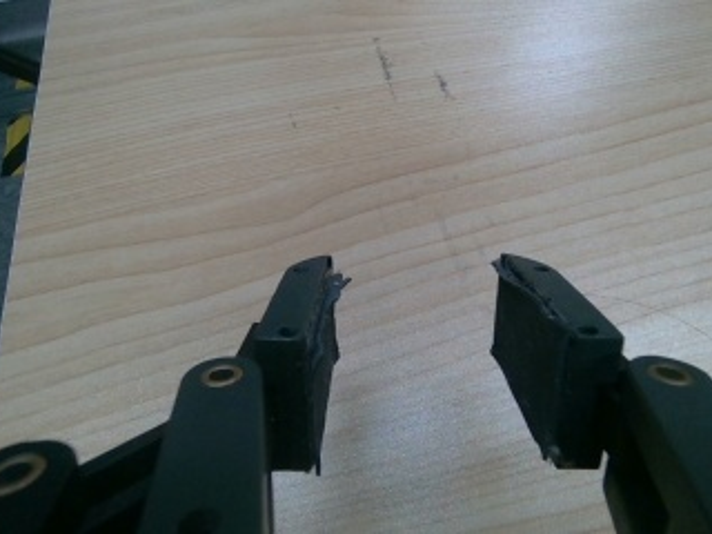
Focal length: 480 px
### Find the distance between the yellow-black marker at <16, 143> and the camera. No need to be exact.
106 cm.

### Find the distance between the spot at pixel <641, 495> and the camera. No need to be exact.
6 cm.

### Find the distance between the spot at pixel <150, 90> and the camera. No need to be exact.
21 cm.

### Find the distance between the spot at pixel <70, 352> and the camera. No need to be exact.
15 cm.

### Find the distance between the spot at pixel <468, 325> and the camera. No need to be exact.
15 cm.

